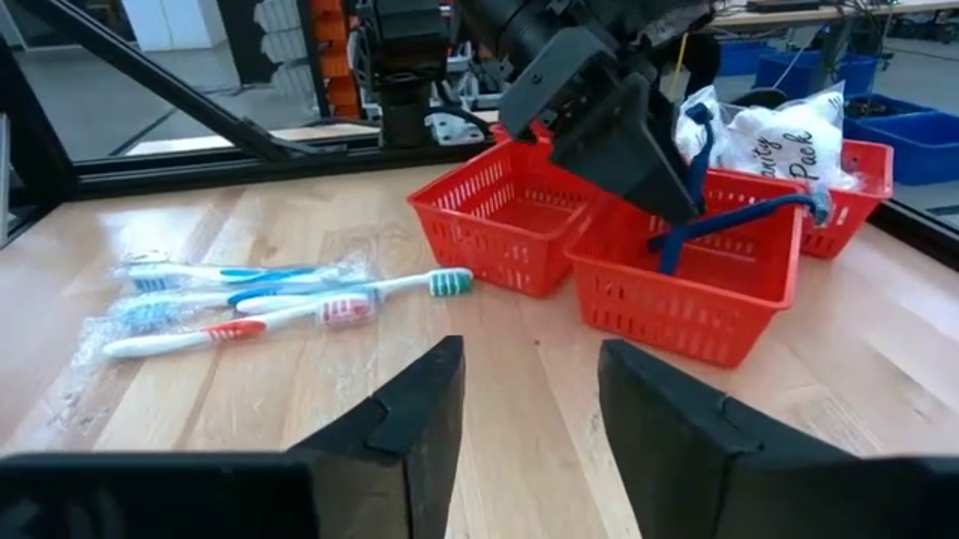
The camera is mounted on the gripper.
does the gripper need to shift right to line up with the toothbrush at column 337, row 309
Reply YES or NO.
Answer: NO
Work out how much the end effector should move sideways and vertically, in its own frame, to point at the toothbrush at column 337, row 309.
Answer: 10.3 cm left, 7.6 cm down
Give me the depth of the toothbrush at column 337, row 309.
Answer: About 31.0 cm
